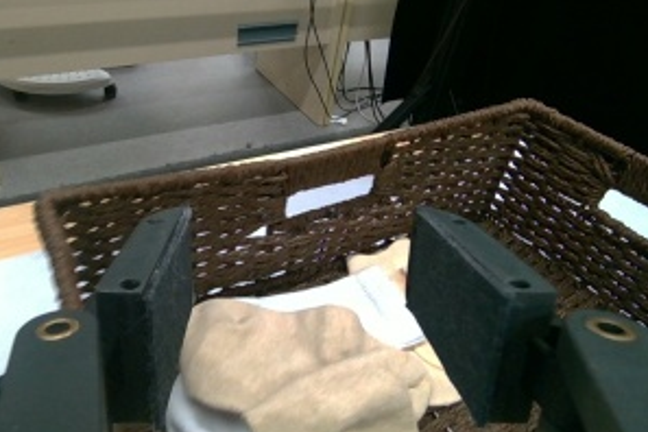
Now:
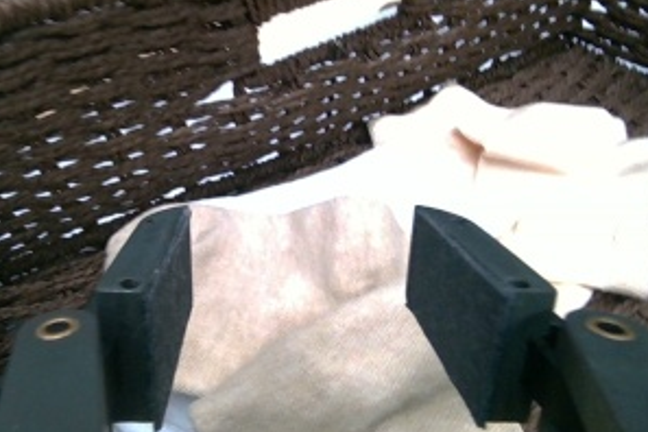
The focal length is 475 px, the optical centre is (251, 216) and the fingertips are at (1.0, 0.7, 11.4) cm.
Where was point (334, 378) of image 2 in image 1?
[323, 403]
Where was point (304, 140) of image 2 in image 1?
[303, 265]
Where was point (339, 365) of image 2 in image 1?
[325, 396]
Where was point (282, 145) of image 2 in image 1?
[289, 267]
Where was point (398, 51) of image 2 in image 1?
[369, 215]
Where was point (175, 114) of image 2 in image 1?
[231, 242]
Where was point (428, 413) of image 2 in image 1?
out of view
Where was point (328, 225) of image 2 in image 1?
[319, 322]
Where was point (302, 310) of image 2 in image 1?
[303, 370]
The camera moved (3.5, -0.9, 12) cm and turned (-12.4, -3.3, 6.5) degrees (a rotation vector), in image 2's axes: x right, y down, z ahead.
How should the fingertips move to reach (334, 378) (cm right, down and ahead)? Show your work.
In image 1: (323, 403)
Lens distortion: small
Corrected for the turn = (323, 403) rotated by (12.4, 3.3, -6.5) degrees = (361, 283)
Parallax in y = 283 - 378 = -95 px
Pixels from centre = 283 - 216 = 67 px
Depth = (focal length × move down - pixels from centre × move ahead) / parallax = (475 × (-0.9) - 67 × 12) / (-95) = (-427.5 - 804) / (-95) = -1231.5 / (-95) = 13.0 cm
Right of the camera = (x - centre x) × depth / focal length = (334 - 251) × 13.0 / 475 = 2.3 cm
Down from the camera = (y - centre y) × depth / focal length = (378 - 216) × 13.0 / 475 = 4.4 cm
From the fingertips = (right, down, depth) - fingertips = (2.3, 4.4, 13.0) - (1.0, 0.7, 11.4) = (1.3, 3.7, 1.6) cm
If I closed now, would that point be between the fingertips? no
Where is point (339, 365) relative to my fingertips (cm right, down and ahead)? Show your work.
In image 1: (325, 396)
Lens distortion: small
Corrected for the turn = (325, 396) rotated by (12.4, 3.3, -6.5) degrees = (362, 277)
Parallax in y = 277 - 365 = -88 px
Pixels from centre = 277 - 216 = 61 px
Depth = (focal length × move down - pixels from centre × move ahead) / parallax = (475 × (-0.9) - 61 × 12) / (-88) = (-427.5 - 732) / (-88) = -1159.5 / (-88) = 13.2 cm
Right of the camera = (x - centre x) × depth / focal length = (339 - 251) × 13.2 / 475 = 2.4 cm
Down from the camera = (y - centre y) × depth / focal length = (365 - 216) × 13.2 / 475 = 4.1 cm
From the fingertips = (right, down, depth) - fingertips = (2.4, 4.1, 13.2) - (1.0, 0.7, 11.4) = (1.4, 3.4, 1.8) cm
If I closed now, would that point be between the fingertips? no
